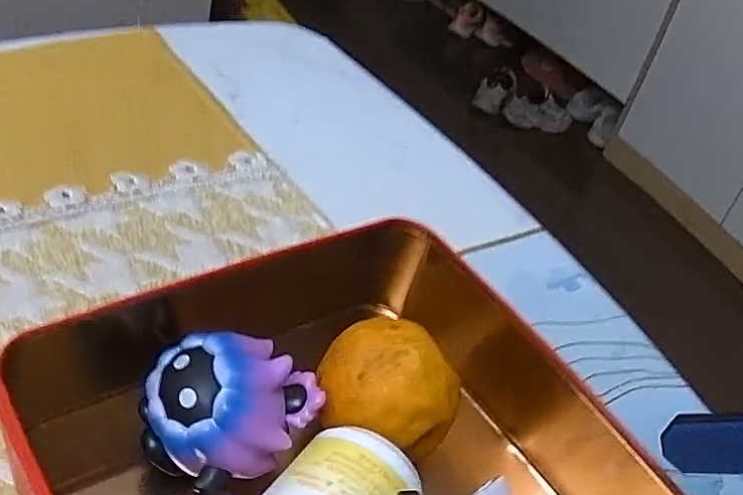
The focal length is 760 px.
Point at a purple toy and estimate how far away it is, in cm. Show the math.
Position in the image: (223, 401)
Opposite edges: (157, 360), (277, 454)
Span in the image = √((277 − 157)² + (454 − 360)²) = 152 px
True span ≈ 5.2 cm
Depth = focal length × true span ÷ span in the image = 760 × 5.2 ÷ 152 = 26.0 cm
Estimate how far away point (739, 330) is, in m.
1.63
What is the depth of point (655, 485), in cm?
24.3
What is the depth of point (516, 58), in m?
2.26
